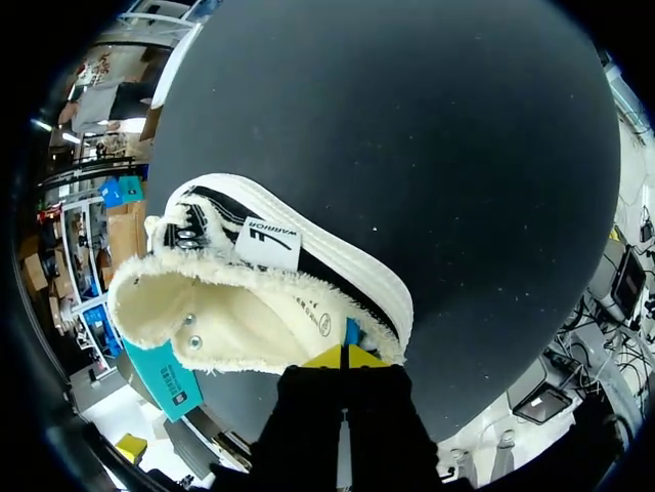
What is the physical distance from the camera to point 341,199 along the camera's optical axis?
13.9cm

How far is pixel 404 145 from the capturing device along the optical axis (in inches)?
4.46

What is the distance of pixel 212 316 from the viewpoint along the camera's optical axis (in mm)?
126

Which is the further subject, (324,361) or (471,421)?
(471,421)

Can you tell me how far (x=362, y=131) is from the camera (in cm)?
12.2

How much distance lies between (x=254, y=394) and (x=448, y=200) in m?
0.346

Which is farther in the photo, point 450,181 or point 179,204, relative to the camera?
point 179,204

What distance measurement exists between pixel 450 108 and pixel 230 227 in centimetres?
15.6

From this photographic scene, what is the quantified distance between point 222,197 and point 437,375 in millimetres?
214

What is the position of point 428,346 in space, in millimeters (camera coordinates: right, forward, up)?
(62, 136, -61)

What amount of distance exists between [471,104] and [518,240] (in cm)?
8.8

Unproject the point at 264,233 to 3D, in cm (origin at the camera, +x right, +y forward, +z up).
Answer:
(-4.2, 11.2, 1.5)

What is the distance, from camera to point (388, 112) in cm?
11.1

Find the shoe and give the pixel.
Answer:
(276, 297)

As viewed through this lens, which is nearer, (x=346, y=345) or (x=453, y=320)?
(x=346, y=345)

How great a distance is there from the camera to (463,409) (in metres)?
0.133

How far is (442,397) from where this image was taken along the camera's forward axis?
139 millimetres

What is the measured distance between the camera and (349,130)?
125mm
